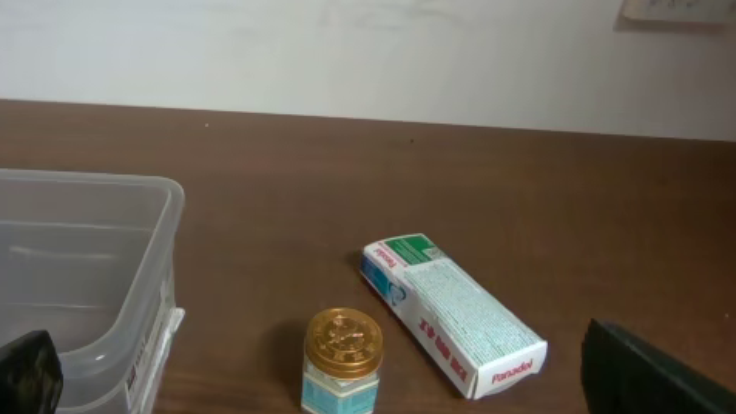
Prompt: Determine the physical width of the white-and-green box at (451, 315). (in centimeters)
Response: 5.3 cm.

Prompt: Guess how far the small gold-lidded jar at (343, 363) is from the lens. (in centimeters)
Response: 24.0 cm.

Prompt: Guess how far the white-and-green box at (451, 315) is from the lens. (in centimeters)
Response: 29.5 cm.

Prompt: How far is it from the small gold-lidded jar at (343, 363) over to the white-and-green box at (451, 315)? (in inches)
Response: 3.5 in.

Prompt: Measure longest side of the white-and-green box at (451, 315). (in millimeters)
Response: 125 mm.

